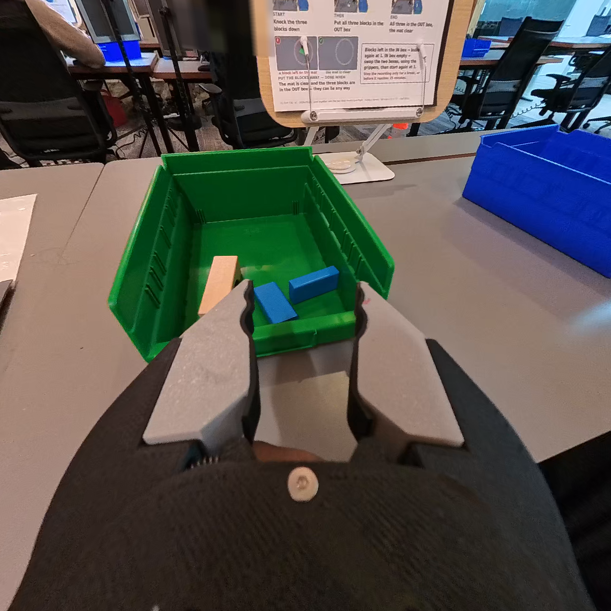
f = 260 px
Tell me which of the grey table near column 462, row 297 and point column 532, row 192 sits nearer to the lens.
the grey table near column 462, row 297
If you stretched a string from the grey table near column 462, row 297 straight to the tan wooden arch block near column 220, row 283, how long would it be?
11.7 inches
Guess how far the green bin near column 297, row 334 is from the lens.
8.6 inches
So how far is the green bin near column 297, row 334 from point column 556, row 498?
16.3 inches
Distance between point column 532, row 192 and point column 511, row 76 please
122.5 inches
